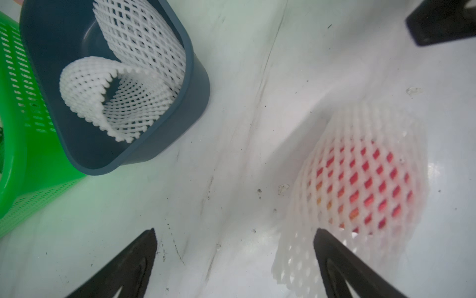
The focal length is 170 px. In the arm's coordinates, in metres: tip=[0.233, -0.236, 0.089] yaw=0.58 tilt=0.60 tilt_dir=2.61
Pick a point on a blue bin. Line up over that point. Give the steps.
Blue bin: at (62, 35)
Spot straight below the gripper: (258, 201)
Offset right in the image: about -0.267 m
Offset up in the image: about 0.200 m
Image right, in the arm's axes = (cos(yaw), sin(yaw)) = (cos(0.58), sin(0.58)) = (0.836, 0.548)
Image up, in the arm's axes = (-sin(yaw), cos(yaw)) = (-0.548, 0.836)
Move = offset right * image right + offset up * image up = -0.267 * (0.836, 0.548) + 0.200 * (-0.548, 0.836) = (-0.333, 0.021) m
New position = tip + move = (0.233, -0.236) + (-0.333, 0.021) = (-0.100, -0.215) m
Length of the move = sqrt((-0.333)^2 + 0.021^2) = 0.334 m
Lined up to begin with (within 0.02 m)? 0.334 >= 0.02, so no
